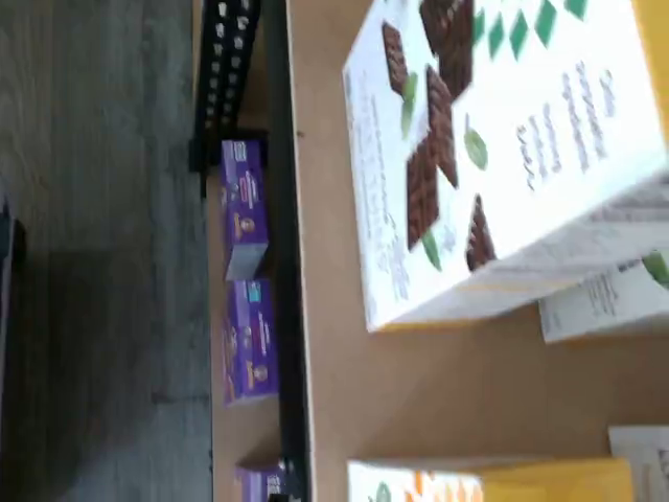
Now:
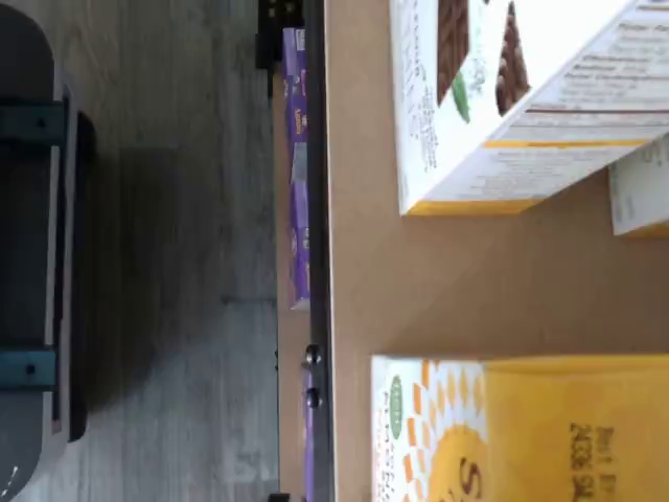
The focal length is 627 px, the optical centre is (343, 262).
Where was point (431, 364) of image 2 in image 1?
[424, 475]
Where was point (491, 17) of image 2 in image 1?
[459, 199]
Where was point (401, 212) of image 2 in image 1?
[369, 329]
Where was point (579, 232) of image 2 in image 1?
[516, 342]
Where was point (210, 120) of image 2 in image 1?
[143, 220]
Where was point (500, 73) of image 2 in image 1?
[469, 242]
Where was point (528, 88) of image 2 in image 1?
[494, 258]
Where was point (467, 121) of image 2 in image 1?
[439, 270]
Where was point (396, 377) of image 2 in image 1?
[382, 484]
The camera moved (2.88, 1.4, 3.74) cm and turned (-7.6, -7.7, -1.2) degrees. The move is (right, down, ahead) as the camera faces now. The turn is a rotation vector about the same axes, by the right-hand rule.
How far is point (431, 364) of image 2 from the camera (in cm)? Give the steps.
Match in image 1: (424, 475)
Lens distortion: small
Without the rotation = (424, 475) rotated by (7.6, 7.7, 1.2) degrees = (504, 392)
Shift in x = 504 − 431 = 73 px
Pixels from centre = 504 − 343 = 161 px
Depth = (focal length × move right − pixels from centre × move ahead) / shift = (627 × 2.88 − 161 × 3.74) / 73 = (1805.76 − 602.14) / 73 = 1203.62 / 73 = 16.5 cm
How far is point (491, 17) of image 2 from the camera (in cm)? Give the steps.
Match in image 1: (459, 199)
Lens distortion: small
Without the rotation = (459, 199) rotated by (7.6, 7.7, 1.2) degrees = (555, 113)
Shift in y = 113 − 17 = 96 px
Pixels from centre = 113 − 262 = -149 px
Depth = (focal length × move down − pixels from centre × move ahead) / shift = (627 × 1.4 − (-149) × 3.74) / 96 = (877.8 − (-557.26)) / 96 = 1435.06 / 96 = 14.9 cm
